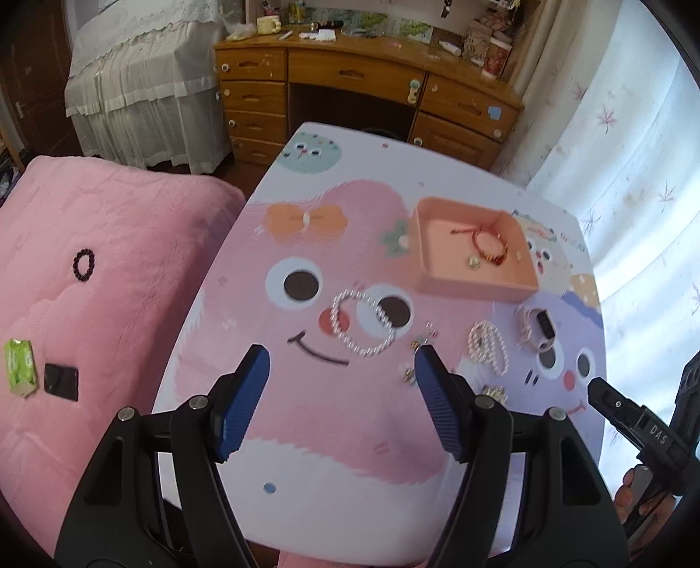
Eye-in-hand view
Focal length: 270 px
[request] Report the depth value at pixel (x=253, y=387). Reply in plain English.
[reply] About 9.3 cm.
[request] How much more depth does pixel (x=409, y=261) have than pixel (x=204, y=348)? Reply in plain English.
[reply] Pixel (x=409, y=261) is farther by 7.8 cm.
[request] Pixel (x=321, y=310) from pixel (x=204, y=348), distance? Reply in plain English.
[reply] roughly 14.3 cm
